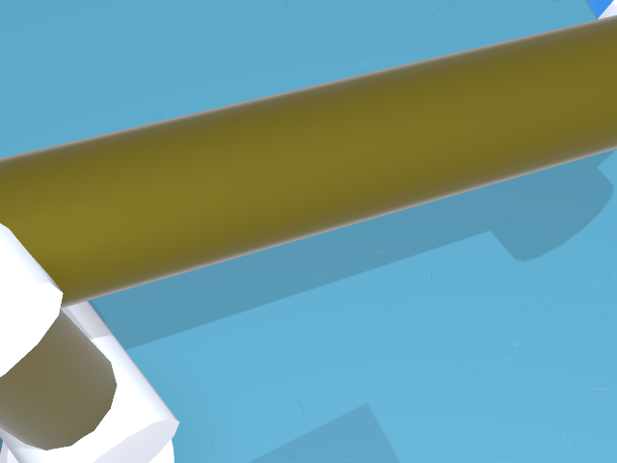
Okay, the spot at pixel (x=106, y=458) versus the spot at pixel (x=256, y=247): which one's closer to the camera? Tell me briefly. Answer: Going with the spot at pixel (x=256, y=247).
What distance is the spot at pixel (x=546, y=175) from the camera at in inches? Tell me briefly. Answer: Close to 34.0 inches.
I want the one farther from the camera, the spot at pixel (x=69, y=82) or the spot at pixel (x=15, y=449). Tell me briefly. Answer: Probably the spot at pixel (x=69, y=82).
The spot at pixel (x=546, y=175) and the spot at pixel (x=69, y=82): distance in inches? Tell me briefly. Answer: Best guess: 10.5 inches.
